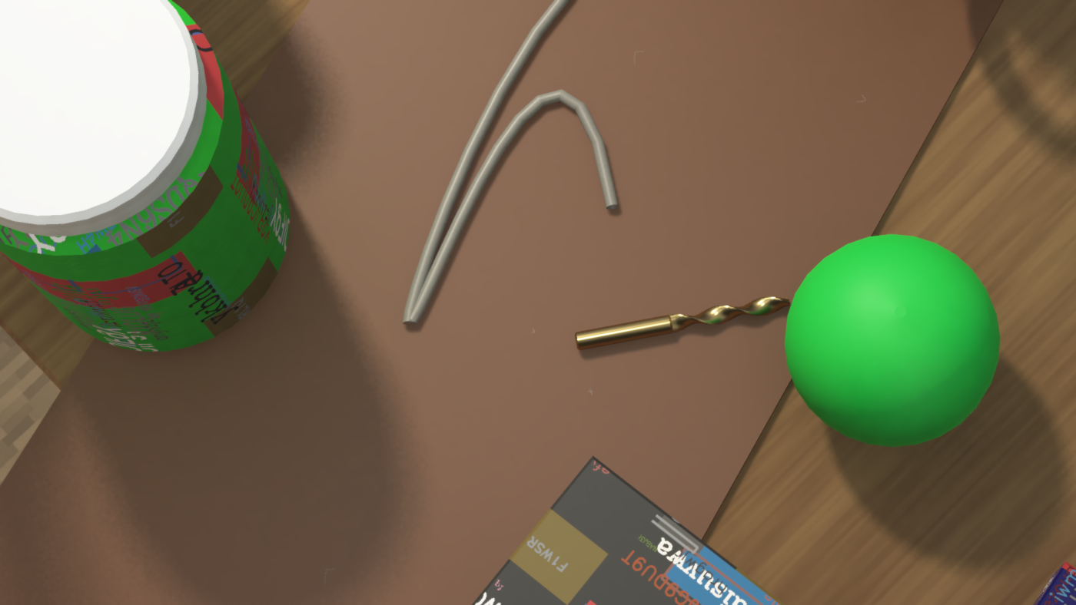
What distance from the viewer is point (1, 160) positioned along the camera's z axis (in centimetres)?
62.8

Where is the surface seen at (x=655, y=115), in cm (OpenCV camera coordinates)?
(4.0, -6.4, 76.1)

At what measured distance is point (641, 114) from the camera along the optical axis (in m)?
0.761

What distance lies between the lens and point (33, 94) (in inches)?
24.92

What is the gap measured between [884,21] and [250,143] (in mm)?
227

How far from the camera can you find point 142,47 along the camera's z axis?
2.082ft

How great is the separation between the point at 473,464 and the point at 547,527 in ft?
0.581

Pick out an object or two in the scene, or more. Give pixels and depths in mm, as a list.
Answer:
- ball (892, 340): 666 mm

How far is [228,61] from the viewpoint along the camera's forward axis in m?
0.781

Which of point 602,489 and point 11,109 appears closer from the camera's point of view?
point 602,489

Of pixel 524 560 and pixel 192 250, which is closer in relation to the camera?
pixel 524 560

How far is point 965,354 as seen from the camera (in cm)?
67.1

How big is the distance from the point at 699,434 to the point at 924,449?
2.89 inches

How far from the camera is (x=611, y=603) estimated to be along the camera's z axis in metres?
0.550

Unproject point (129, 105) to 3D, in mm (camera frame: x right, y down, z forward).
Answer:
(-116, -56, 630)

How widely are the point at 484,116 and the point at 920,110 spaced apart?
148 mm

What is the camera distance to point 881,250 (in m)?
0.681

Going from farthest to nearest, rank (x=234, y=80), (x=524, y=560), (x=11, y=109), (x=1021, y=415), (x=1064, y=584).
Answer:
1. (x=234, y=80)
2. (x=1021, y=415)
3. (x=1064, y=584)
4. (x=11, y=109)
5. (x=524, y=560)
